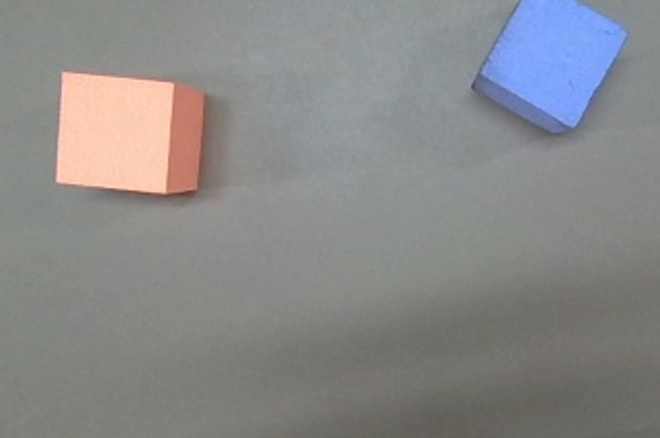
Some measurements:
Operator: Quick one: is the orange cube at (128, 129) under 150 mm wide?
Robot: Yes.
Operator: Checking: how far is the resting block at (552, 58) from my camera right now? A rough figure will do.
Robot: That's 417 mm.
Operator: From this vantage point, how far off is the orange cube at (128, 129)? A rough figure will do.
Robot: Somewhere near 419 mm.
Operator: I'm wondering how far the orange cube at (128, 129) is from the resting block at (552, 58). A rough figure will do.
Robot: That's roughly 227 mm.
